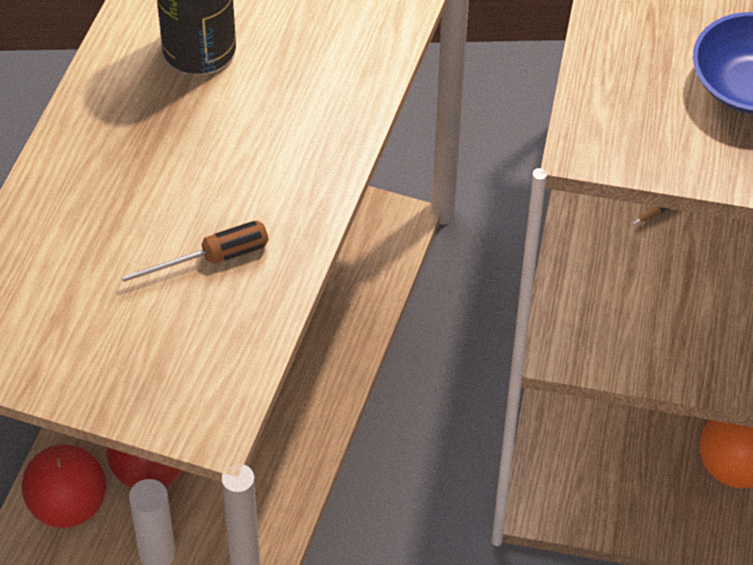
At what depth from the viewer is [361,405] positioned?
1.713 m

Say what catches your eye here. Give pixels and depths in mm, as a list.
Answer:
- screwdriver (218,247): 1422 mm

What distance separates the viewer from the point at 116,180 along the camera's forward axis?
58.07 inches

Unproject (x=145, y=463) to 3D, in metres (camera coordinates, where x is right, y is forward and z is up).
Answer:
(-0.174, 1.625, -0.136)

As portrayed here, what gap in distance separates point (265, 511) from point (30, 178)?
0.343 m

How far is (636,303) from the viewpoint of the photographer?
59.02 inches

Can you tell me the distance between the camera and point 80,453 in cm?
162.4

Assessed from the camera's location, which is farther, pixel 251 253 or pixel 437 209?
pixel 437 209

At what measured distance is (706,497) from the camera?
1667mm

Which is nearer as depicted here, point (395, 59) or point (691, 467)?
point (395, 59)

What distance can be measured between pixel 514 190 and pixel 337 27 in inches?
13.65

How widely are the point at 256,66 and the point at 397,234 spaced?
31.5cm

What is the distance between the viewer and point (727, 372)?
4.814ft

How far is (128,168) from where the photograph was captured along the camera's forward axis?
148.1 cm

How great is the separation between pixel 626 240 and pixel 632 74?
228 millimetres

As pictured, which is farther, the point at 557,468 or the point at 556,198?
the point at 557,468

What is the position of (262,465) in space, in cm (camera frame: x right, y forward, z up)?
(-8.9, 168.1, -14.3)

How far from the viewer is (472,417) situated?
1.722m
